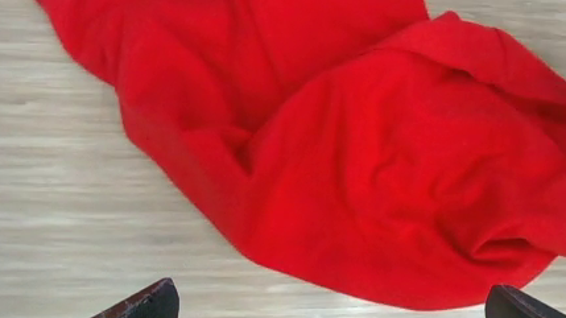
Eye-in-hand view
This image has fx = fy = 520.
To center on the red cloth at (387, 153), the arm must translate right.
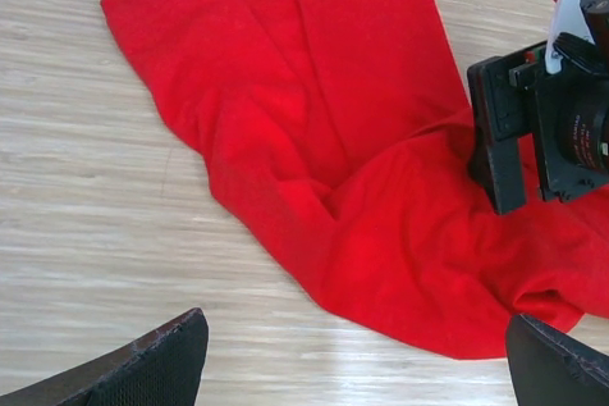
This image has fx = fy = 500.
To center on the red cloth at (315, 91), the arm must translate left.
